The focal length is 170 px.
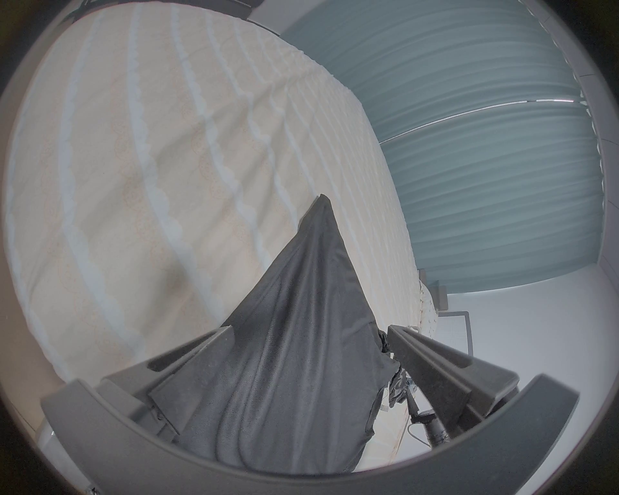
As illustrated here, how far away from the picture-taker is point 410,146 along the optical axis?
1.12 m

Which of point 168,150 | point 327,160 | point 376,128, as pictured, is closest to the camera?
point 168,150

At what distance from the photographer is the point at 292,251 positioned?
0.22 metres

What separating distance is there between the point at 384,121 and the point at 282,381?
1.67 metres

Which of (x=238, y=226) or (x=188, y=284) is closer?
(x=188, y=284)

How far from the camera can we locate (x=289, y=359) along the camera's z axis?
183 millimetres

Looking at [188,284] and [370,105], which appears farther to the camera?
[370,105]

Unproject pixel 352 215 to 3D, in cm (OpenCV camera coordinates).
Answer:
(10.5, -7.9, 39.4)

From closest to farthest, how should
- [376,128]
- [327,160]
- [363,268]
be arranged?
[327,160], [363,268], [376,128]

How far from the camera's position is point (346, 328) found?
29.2 centimetres

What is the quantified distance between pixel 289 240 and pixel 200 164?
0.457 feet

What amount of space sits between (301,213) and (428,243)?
1674mm

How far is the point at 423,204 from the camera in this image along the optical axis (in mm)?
1296

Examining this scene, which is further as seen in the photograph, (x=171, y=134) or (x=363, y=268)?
(x=363, y=268)

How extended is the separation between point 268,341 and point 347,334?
18.2 cm

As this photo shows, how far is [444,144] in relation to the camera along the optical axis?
0.97 meters

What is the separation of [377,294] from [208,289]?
0.44 meters

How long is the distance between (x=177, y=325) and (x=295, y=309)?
0.440 feet

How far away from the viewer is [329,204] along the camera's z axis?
285 mm

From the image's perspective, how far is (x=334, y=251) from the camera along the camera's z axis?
286 mm

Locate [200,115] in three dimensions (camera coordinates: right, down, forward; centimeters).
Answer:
(-12.3, -15.0, 13.7)

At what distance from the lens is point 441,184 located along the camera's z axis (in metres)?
1.13

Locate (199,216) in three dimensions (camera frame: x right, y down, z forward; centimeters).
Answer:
(-10.2, -3.0, 13.8)
